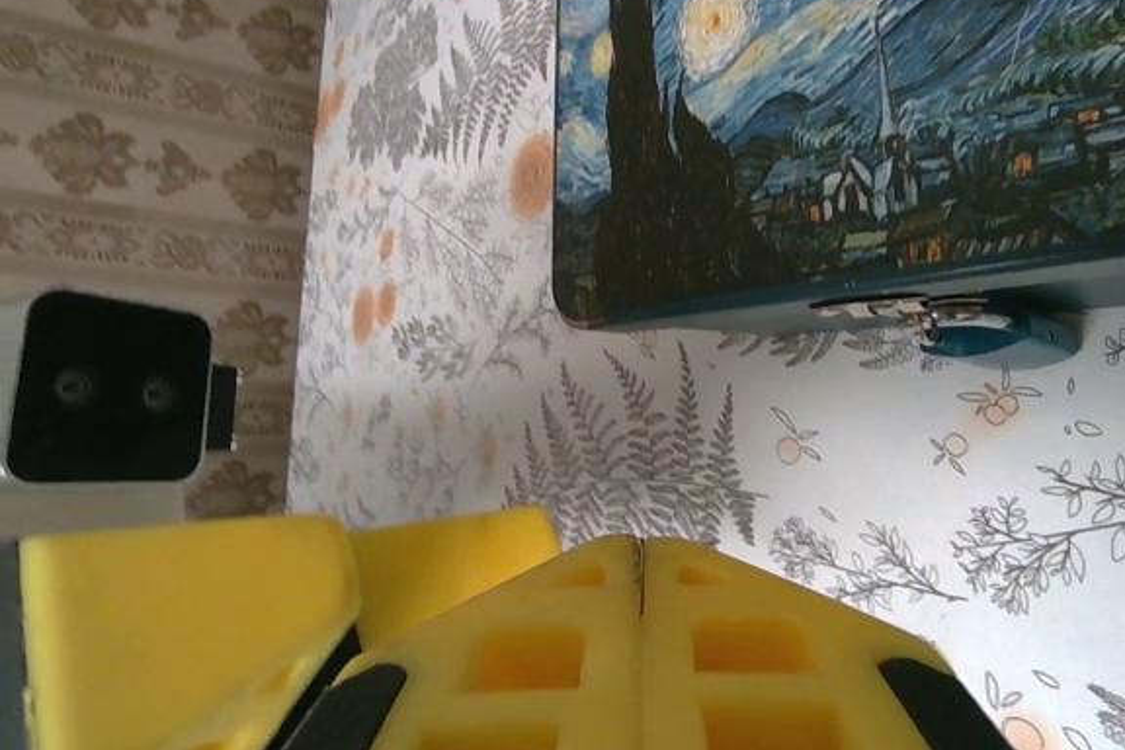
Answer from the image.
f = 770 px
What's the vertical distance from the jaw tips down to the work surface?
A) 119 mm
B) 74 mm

A) 119 mm

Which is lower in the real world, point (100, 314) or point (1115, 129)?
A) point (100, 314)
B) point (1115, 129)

B) point (1115, 129)

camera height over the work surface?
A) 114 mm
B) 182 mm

B) 182 mm

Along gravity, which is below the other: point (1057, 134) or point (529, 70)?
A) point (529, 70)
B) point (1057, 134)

A) point (529, 70)

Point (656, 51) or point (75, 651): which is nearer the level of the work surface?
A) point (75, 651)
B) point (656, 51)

B) point (656, 51)

